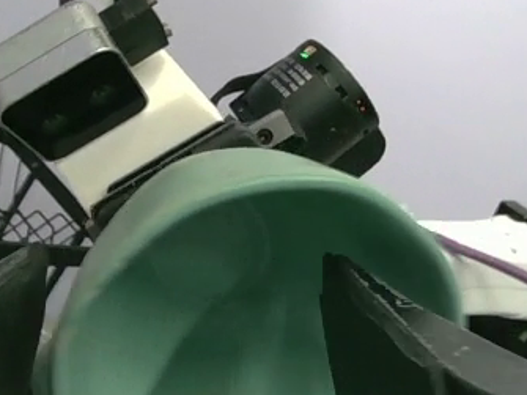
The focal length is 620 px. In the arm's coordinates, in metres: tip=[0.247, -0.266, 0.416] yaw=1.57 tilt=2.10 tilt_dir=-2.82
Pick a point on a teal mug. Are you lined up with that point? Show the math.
Teal mug: pixel (183, 372)
Going straight down, the gripper lands at: (131, 350)
Gap right in the picture ≈ 0.016 m
Gap up in the picture ≈ 0.009 m (as if seen from straight overhead; perspective puts the point's pixel below the landing spot)
Picture right, in the arm's axes = (cos(yaw), sin(yaw)) = (cos(1.57), sin(1.57)) = (0.001, 1.000)
Picture up, in the arm's axes = (-sin(yaw), cos(yaw)) = (-1.000, 0.001)
Move = gap right * picture right + gap up * picture up = 0.016 * (0.001, 1.000) + 0.009 * (-1.000, 0.001) = (-0.009, 0.016) m
Goal = tip + move = (0.247, -0.266) + (-0.009, 0.016) = (0.238, -0.250) m
Distance to move = sqrt((-0.009)^2 + 0.016^2) = 0.018 m
Lined up (within 0.02 m)? 0.018 < 0.02, so yes
